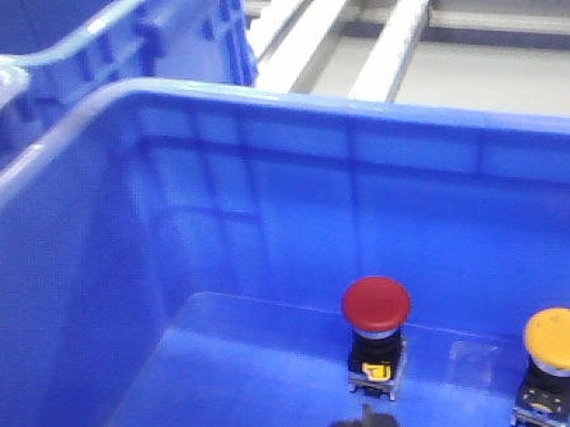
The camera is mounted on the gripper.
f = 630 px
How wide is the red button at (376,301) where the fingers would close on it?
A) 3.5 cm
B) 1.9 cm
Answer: A) 3.5 cm
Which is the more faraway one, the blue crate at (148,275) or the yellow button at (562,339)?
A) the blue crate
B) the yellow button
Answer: A) the blue crate
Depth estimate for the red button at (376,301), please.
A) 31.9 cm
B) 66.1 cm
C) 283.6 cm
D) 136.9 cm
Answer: A) 31.9 cm
